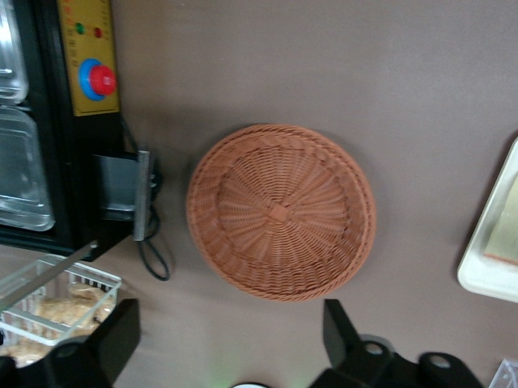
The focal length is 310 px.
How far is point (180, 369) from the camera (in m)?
0.719
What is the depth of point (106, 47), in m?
0.475
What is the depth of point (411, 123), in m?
0.445
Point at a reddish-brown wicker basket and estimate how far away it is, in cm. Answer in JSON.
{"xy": [281, 212], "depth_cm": 51.8}
